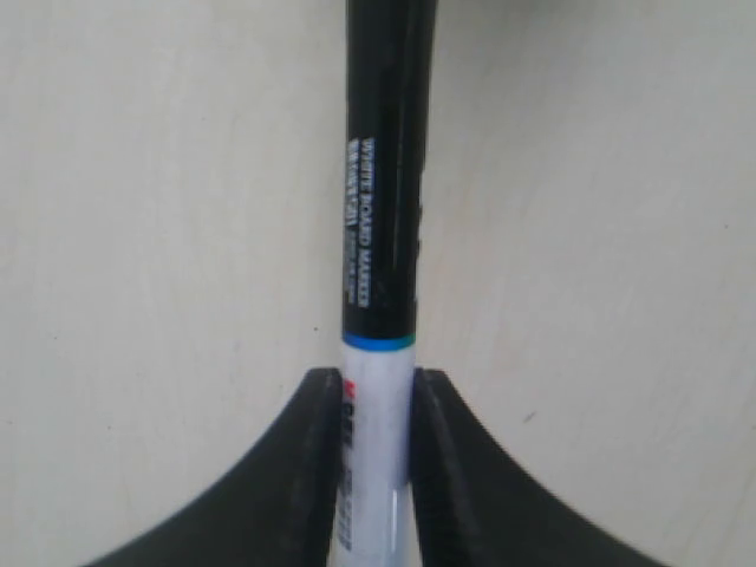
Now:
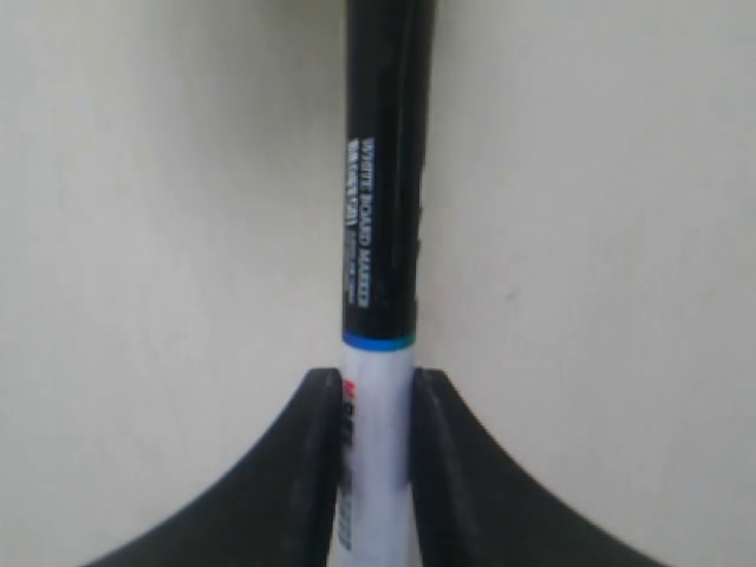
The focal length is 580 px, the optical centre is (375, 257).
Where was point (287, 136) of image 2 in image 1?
out of view
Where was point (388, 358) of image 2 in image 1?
moved
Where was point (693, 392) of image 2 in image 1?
out of view
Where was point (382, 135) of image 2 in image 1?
moved
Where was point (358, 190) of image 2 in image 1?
moved
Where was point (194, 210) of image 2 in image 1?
out of view
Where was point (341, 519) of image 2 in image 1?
moved
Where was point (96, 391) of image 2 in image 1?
out of view
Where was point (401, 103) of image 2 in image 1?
moved
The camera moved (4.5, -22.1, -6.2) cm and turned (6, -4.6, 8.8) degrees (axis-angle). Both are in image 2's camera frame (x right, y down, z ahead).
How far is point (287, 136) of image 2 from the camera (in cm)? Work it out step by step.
Match in image 1: out of view, so can't triangulate
Depth by eye ≈ 13.8 cm
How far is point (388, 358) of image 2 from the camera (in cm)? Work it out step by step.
Match in image 1: it moved, so can't triangulate
Depth by eye ≈ 10.1 cm
